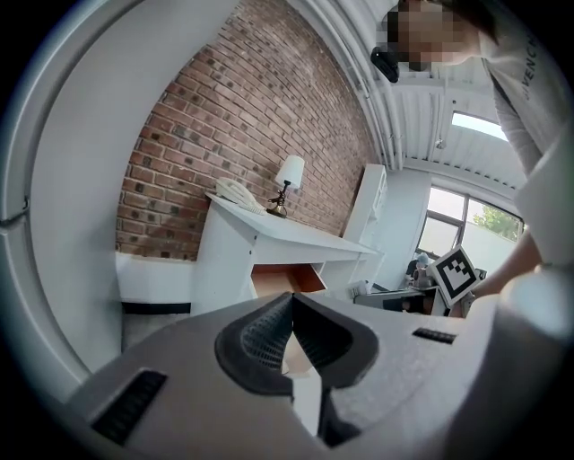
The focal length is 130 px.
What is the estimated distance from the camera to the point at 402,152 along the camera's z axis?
6.842 feet

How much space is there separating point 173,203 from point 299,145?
2.849 ft

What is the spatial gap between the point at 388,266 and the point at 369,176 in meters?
1.724

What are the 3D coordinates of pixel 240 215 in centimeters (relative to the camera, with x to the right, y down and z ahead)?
(-9.7, -2.7, 26.9)

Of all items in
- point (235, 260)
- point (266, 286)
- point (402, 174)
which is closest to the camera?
point (235, 260)

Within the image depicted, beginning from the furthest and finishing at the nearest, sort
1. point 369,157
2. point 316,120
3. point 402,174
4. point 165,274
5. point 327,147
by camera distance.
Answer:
point 402,174
point 369,157
point 327,147
point 316,120
point 165,274

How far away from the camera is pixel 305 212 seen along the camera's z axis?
1.180m

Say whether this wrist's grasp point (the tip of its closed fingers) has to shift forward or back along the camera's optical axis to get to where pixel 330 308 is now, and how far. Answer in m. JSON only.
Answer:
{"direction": "back", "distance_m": 0.030}

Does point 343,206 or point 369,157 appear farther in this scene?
point 369,157

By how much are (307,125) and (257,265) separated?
103.4cm

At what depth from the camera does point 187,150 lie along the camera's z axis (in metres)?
0.482

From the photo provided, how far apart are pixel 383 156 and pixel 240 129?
2.711 m

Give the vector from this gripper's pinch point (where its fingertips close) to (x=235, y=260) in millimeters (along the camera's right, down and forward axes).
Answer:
(-132, 21, 191)

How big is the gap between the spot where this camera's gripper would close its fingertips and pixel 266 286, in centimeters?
34.6

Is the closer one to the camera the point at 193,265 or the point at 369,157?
the point at 193,265

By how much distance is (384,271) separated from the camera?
2.207 metres

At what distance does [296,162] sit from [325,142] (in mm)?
572

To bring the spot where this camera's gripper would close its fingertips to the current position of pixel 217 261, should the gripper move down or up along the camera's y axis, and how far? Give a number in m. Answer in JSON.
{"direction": "down", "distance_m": 0.051}

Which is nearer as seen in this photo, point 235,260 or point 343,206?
point 235,260

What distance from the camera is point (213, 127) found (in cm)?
51.4

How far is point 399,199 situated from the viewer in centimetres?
223.6

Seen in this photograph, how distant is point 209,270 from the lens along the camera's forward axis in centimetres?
43.5

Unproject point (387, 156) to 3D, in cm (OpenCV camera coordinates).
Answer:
(187.8, -136.0, 206.9)

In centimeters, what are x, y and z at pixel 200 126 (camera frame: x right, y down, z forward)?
(-40.6, -47.2, 47.4)

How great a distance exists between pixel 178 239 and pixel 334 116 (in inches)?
61.72

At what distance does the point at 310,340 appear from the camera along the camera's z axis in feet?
0.264

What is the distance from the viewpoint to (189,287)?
634mm
